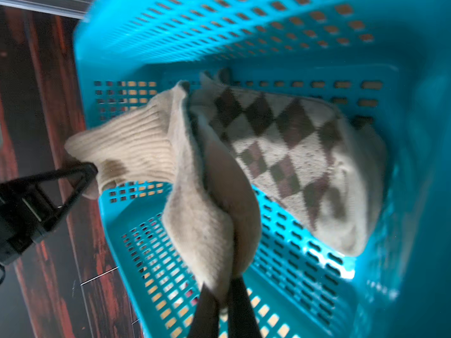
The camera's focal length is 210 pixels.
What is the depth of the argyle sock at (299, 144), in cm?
12.9
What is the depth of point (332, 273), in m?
0.148
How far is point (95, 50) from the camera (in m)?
0.236
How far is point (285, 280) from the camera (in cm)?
18.5
